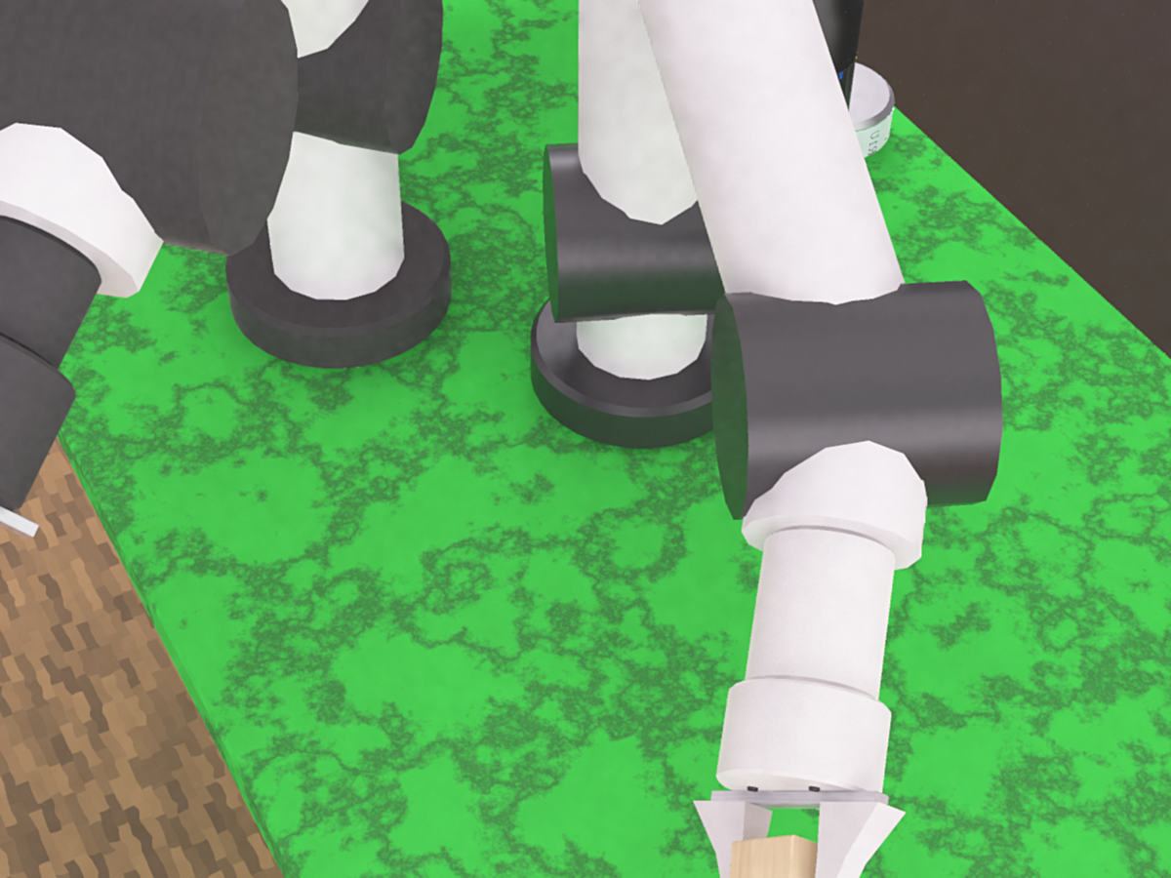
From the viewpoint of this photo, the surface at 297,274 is 1234 millimetres away.
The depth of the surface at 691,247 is 1115 millimetres.
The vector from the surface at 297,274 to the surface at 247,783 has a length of 347 millimetres.
